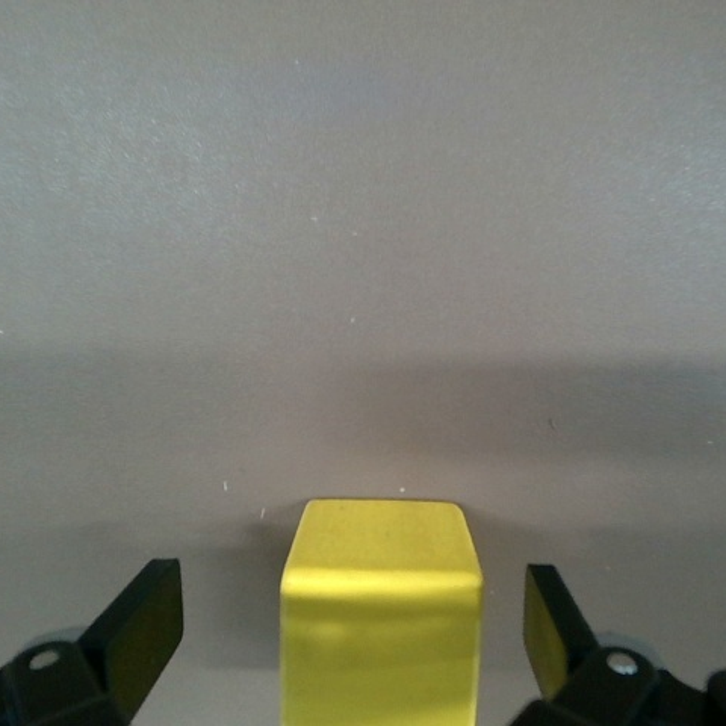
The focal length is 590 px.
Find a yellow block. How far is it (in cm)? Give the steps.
Pixel: (381, 578)
Edges: (282, 612), (480, 612)
Size in the image = 480 - 282 = 198 px
True size: about 4.8 cm
Depth = focal length * true size / size in the image = 590 * 4.8 / 198 = 14.3 cm
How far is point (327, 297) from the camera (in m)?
0.178
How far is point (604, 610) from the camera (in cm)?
19.7
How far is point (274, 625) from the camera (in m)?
0.195
